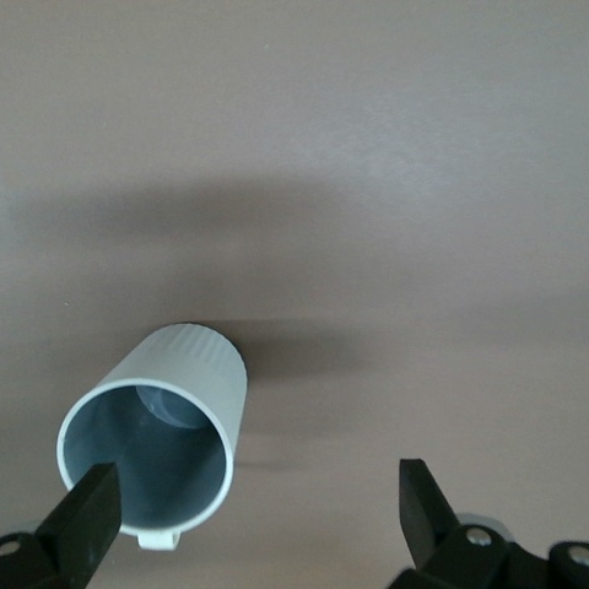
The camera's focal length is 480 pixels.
* **end effector tip to the white mug distance:** 0.17 metres
